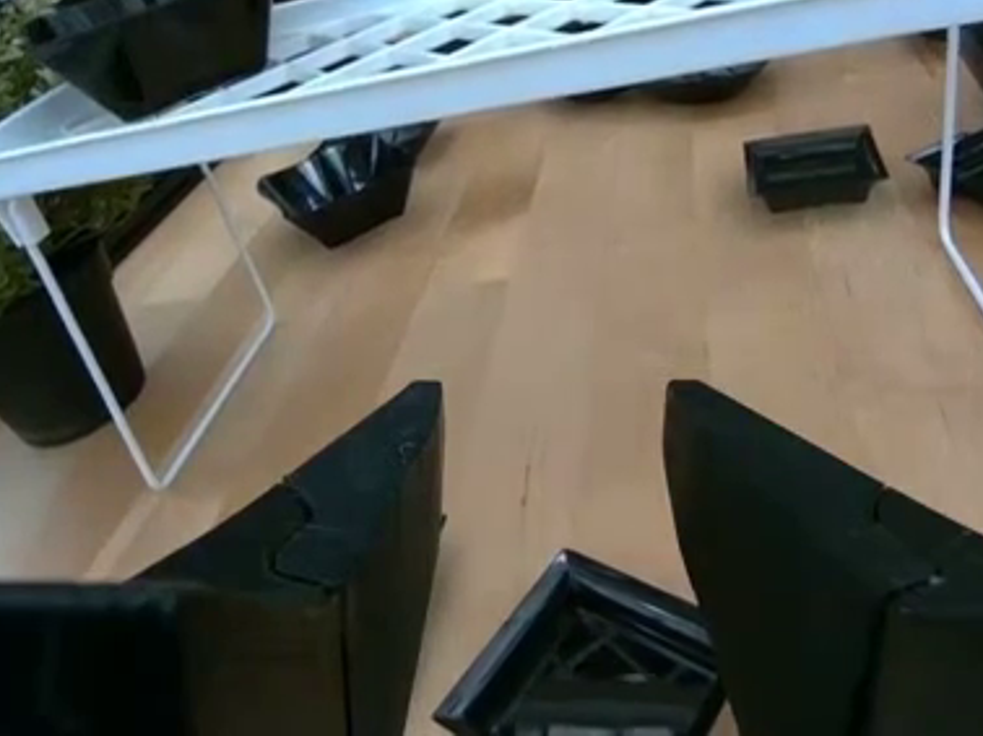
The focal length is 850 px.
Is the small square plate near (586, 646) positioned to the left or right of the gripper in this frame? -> right
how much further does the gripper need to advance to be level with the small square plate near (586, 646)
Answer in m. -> 0.087
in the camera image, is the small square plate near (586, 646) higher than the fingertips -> no
